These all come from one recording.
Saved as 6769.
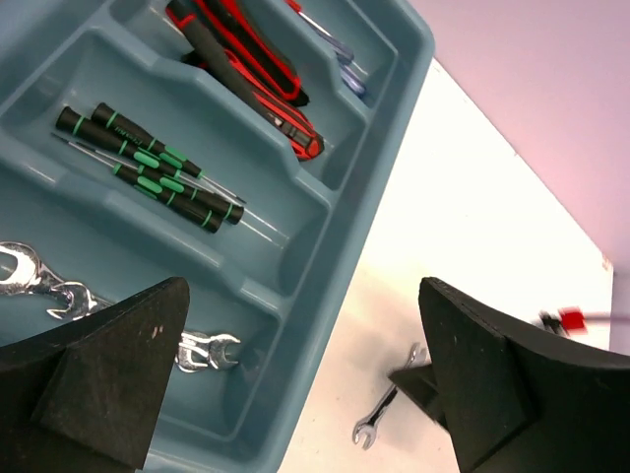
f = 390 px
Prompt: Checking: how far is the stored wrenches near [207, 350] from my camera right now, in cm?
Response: About 33.3 centimeters.

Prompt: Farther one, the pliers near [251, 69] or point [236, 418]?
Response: That's the pliers near [251, 69].

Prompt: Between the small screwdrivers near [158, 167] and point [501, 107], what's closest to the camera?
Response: Pretty sure it's the small screwdrivers near [158, 167].

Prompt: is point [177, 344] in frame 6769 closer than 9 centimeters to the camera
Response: Nope.

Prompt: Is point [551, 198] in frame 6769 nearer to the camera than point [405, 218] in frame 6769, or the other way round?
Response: That's point [405, 218] in frame 6769.

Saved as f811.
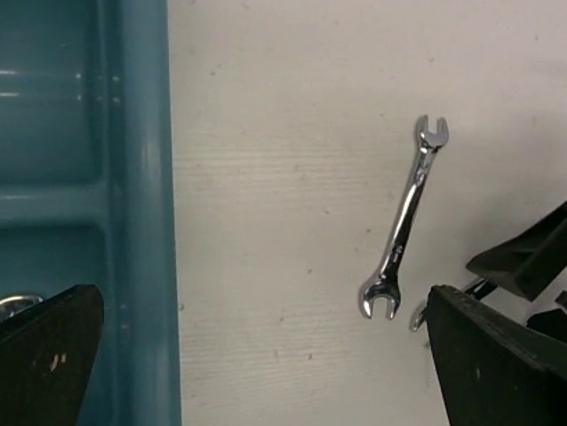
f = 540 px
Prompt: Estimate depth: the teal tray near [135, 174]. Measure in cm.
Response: About 23.1 centimeters from the camera.

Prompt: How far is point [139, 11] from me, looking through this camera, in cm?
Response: Close to 23.2 centimeters.

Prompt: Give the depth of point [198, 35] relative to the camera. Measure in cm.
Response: Roughly 33.4 centimeters.

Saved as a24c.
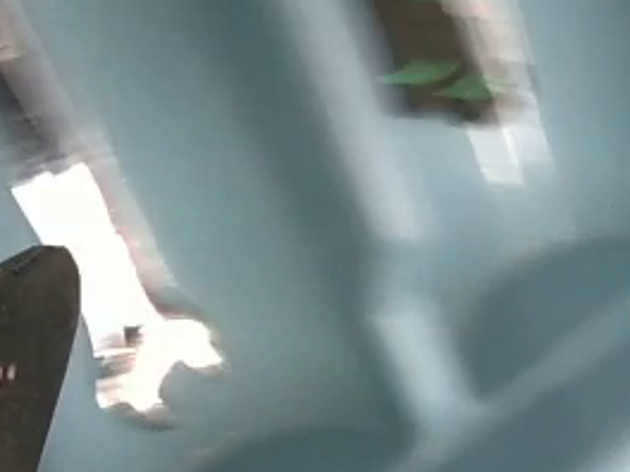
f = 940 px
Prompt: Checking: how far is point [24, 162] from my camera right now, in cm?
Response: 25.5 centimeters, roughly.

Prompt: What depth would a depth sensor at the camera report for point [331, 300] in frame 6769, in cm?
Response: Somewhere near 32.1 centimeters.

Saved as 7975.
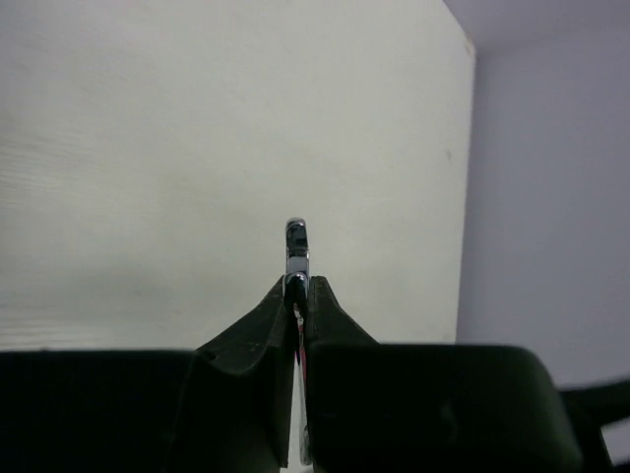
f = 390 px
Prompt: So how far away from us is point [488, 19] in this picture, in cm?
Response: It's roughly 69.0 centimeters from the lens.

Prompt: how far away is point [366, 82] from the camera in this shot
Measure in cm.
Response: 48.6 centimeters.

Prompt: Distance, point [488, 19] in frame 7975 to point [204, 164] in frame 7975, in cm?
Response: Just about 65.0 centimeters.

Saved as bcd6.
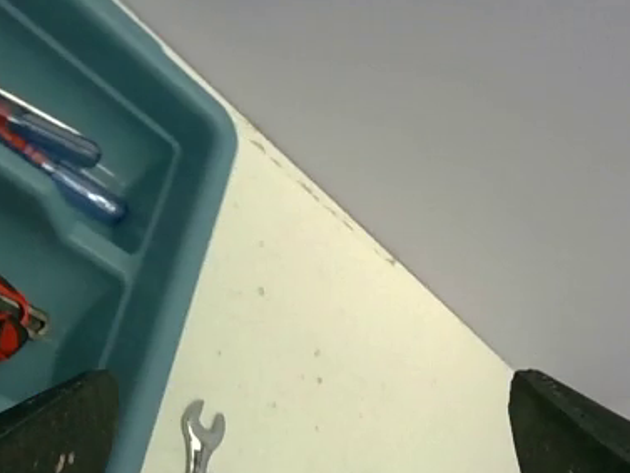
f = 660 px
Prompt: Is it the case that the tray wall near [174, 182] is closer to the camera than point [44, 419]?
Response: Nope.

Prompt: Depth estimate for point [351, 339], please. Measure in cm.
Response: It's 68.3 centimeters away.

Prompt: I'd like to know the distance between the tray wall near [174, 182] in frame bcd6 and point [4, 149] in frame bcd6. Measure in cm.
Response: Estimated: 13.1 centimeters.

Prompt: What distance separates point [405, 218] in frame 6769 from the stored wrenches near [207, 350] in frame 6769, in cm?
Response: Estimated: 30.9 centimeters.

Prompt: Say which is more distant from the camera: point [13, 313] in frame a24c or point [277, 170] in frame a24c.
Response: I'd go with point [277, 170] in frame a24c.

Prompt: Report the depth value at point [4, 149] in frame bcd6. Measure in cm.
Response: It's 36.8 centimeters away.

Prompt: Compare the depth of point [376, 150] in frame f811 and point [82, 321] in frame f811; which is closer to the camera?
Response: Looks like point [82, 321] in frame f811.

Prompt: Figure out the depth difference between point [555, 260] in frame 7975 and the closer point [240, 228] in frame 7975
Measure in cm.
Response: About 36.2 centimeters further away.

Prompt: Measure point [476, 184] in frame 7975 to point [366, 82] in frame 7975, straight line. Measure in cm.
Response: Best guess: 42.7 centimeters.

